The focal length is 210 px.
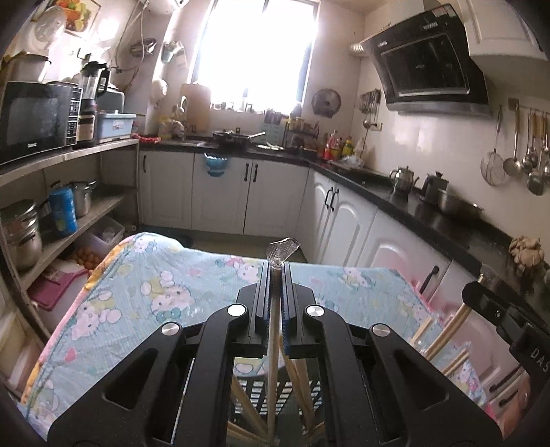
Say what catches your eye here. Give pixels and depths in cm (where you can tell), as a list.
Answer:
- worktop (144,296): 32.4 cm
- wrapped chopstick (273,344)

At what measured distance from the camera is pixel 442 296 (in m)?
0.409

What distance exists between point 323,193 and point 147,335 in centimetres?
117.7

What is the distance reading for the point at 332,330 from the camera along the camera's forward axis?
6.3 centimetres

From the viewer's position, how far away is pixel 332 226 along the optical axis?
1.133 m

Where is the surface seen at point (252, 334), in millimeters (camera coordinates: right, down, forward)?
(-8, 41, 67)

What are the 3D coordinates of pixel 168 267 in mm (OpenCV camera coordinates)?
(-232, 105, 414)

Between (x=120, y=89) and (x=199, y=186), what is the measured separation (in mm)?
1113

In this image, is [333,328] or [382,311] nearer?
[333,328]

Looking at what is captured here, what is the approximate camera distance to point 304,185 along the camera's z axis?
5.059 ft

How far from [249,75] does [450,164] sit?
6.124 feet

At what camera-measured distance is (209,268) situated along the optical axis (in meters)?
0.449

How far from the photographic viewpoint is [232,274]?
451 mm

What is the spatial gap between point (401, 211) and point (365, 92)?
5.522ft

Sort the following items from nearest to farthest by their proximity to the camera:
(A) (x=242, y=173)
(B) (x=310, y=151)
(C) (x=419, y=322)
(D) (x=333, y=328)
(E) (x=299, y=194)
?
1. (D) (x=333, y=328)
2. (C) (x=419, y=322)
3. (A) (x=242, y=173)
4. (E) (x=299, y=194)
5. (B) (x=310, y=151)

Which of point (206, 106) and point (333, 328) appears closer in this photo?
point (333, 328)

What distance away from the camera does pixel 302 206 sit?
1.604 metres

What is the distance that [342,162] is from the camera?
63.19 inches
